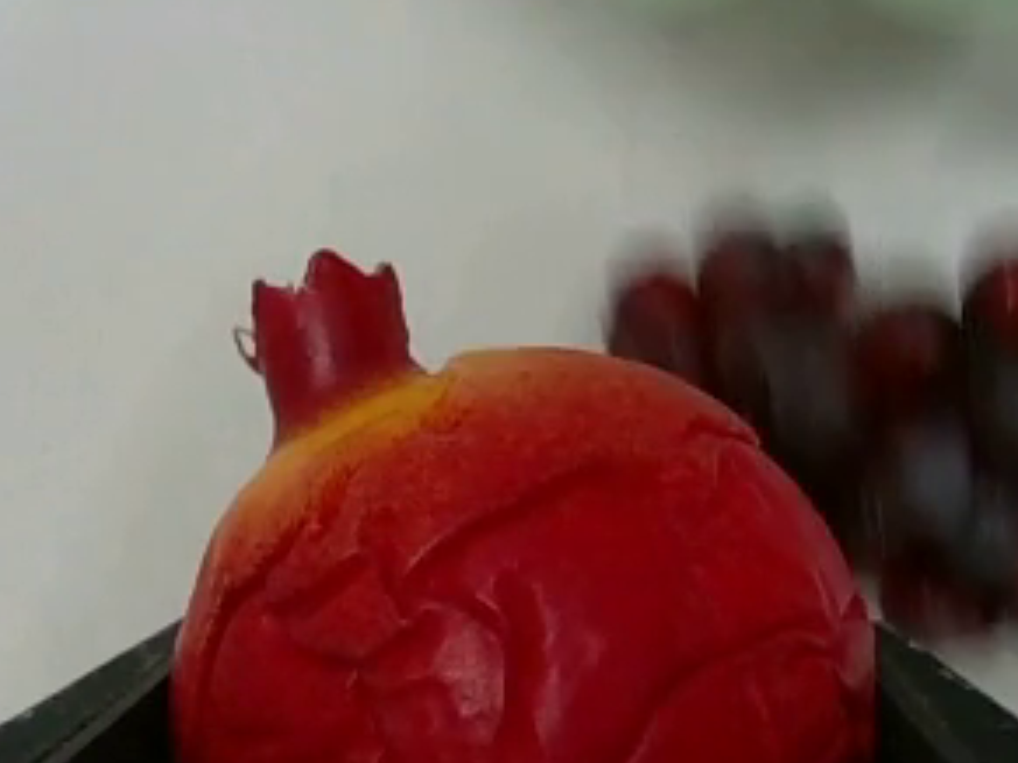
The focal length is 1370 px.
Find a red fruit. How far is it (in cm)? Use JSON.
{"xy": [522, 659], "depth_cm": 10.1}
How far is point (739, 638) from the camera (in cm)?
10.6
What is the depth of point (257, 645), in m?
0.108
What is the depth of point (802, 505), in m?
0.121
